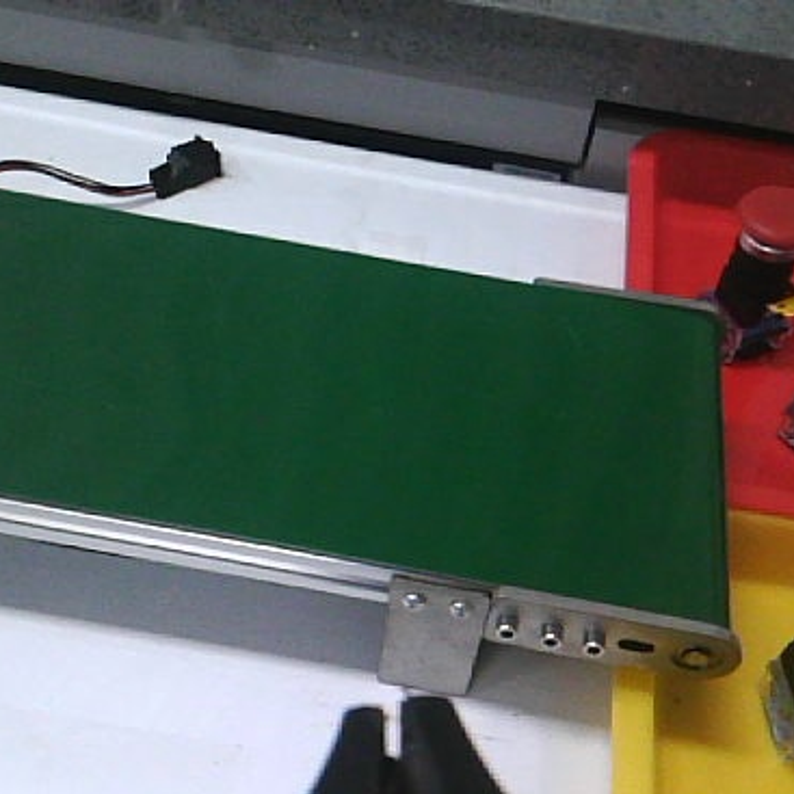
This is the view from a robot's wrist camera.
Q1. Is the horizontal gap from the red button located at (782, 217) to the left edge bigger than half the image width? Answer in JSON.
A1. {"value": "yes"}

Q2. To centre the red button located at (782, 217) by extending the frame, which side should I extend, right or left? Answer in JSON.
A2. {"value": "right"}

